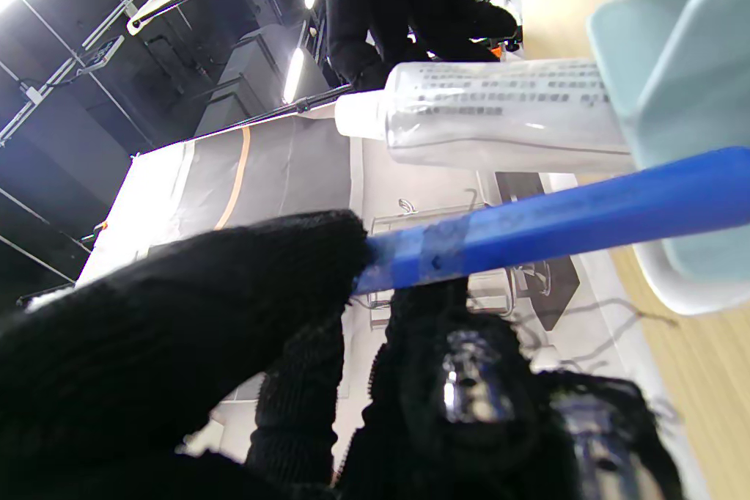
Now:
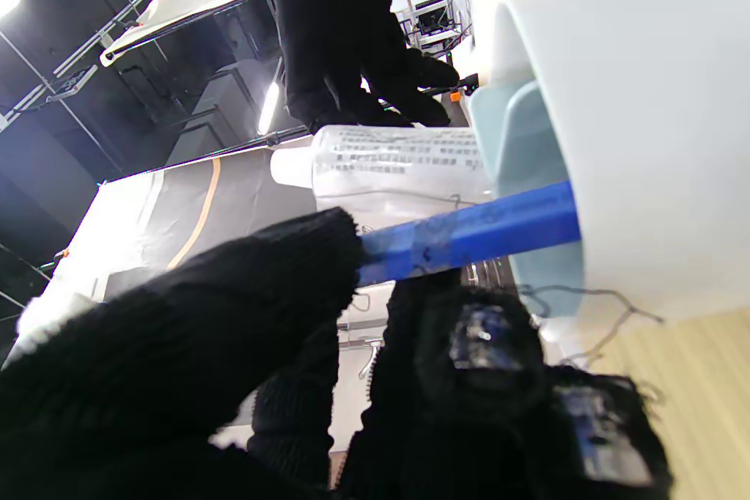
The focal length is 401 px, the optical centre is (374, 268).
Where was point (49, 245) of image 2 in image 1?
[88, 217]
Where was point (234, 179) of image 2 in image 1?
[264, 149]
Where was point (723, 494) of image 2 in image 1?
out of view
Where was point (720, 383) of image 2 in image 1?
out of view
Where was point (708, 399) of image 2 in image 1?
out of view
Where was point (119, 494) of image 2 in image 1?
on the gripper
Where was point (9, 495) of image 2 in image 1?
on the gripper
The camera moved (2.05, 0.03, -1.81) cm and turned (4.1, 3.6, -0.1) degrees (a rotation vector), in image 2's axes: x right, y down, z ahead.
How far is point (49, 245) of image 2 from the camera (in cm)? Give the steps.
In image 1: (88, 217)
Lens distortion: small
Without the rotation = (88, 217) rotated by (-4.1, -3.6, 0.1) degrees = (50, 244)
Shift in x = 50 − 49 = 1 px, too small to triangulate
Depth by eye ≈ 377.4 cm
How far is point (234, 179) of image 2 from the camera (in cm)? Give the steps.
In image 1: (264, 149)
Lens distortion: small
Without the rotation = (264, 149) rotated by (-4.1, -3.6, 0.1) degrees = (239, 177)
Shift in x = 239 − 234 = 5 px, too small to triangulate
Depth by eye ≈ 94.4 cm
